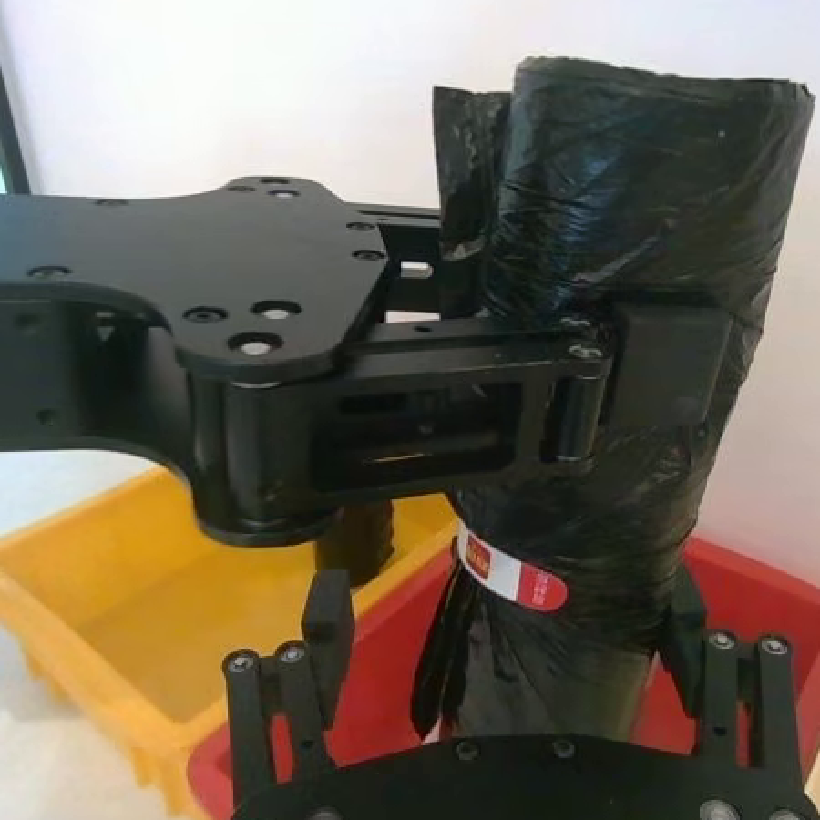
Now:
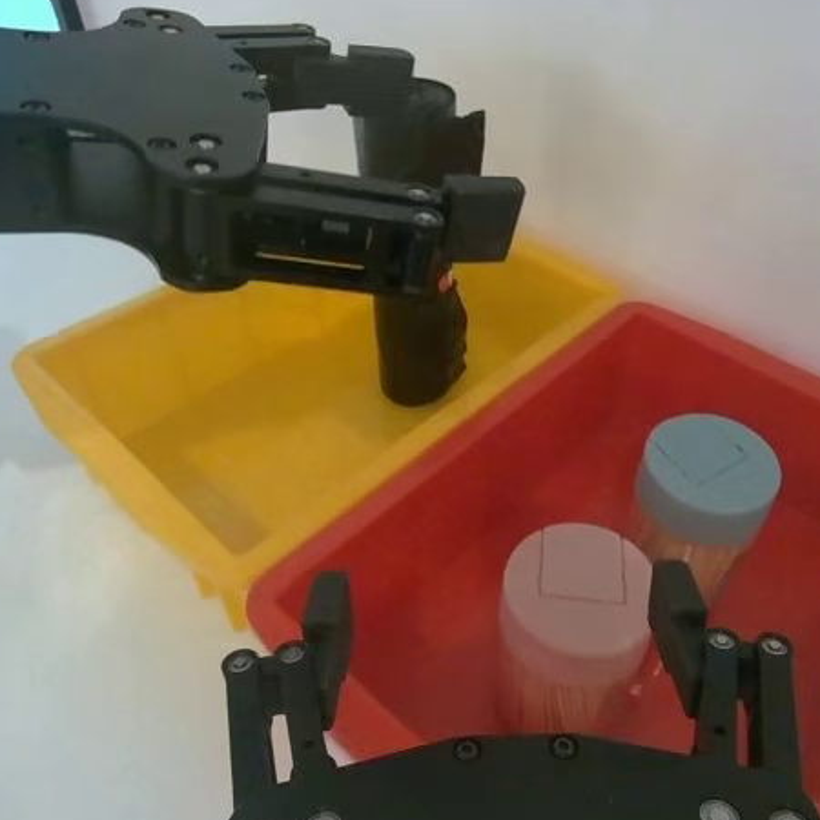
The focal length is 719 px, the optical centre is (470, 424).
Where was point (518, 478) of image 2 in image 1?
hidden
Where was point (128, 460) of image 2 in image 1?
[78, 644]
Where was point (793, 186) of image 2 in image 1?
hidden
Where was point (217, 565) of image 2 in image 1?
[161, 736]
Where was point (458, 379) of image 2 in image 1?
[388, 559]
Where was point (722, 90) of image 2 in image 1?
hidden
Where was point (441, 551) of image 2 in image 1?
[373, 718]
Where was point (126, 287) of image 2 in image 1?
[76, 491]
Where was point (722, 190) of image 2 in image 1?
hidden
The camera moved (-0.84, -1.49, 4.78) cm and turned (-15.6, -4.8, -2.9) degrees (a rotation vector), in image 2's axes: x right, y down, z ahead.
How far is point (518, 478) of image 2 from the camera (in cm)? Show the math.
Same point in image 1: hidden, so can't triangulate
Estimated depth ≈ 33.9 cm
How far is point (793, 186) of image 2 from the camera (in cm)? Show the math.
Same point in image 1: hidden, so can't triangulate
Estimated depth ≈ 31.8 cm
